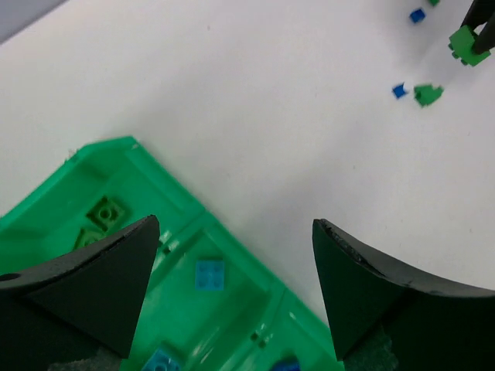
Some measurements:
If the gripper needs to retreat from the green lego at [462, 39], does it go left or right from the camera's viewpoint?
left

If y grows downward from the top of the photo, does the green lego at [462, 39] have a smaller y than the dark blue lego at [210, 270]?
yes

